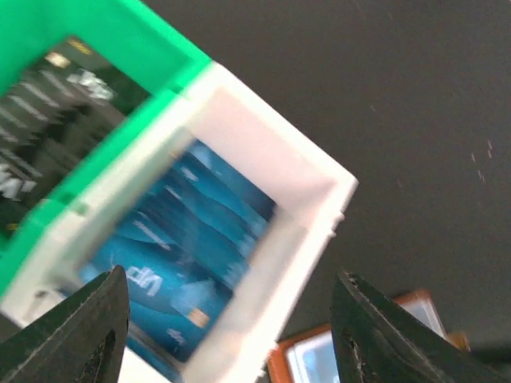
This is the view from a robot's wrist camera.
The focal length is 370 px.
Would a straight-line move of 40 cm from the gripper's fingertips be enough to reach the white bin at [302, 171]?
yes
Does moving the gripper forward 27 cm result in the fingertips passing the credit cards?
yes
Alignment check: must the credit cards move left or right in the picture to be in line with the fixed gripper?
right
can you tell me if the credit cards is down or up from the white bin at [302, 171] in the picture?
down
